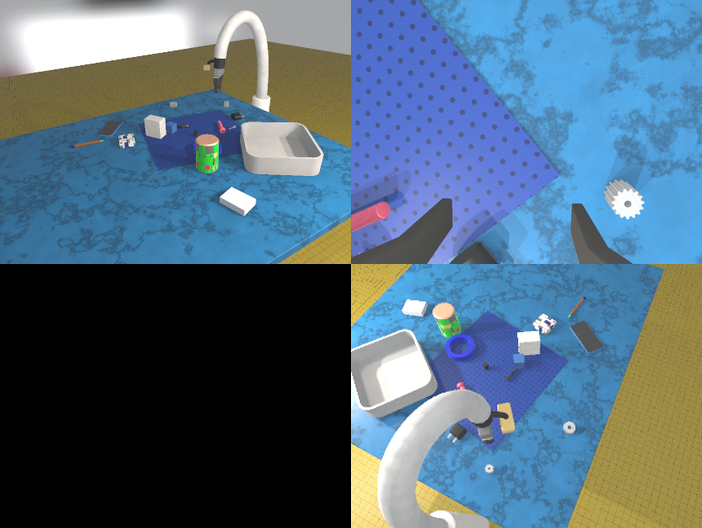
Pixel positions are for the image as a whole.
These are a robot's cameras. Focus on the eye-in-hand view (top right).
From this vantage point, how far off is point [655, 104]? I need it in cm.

around 19.0 cm

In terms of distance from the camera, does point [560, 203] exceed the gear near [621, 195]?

yes

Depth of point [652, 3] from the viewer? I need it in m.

around 0.182 m

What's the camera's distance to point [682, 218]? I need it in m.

around 0.197 m

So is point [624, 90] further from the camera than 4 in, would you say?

yes

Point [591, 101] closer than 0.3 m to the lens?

yes

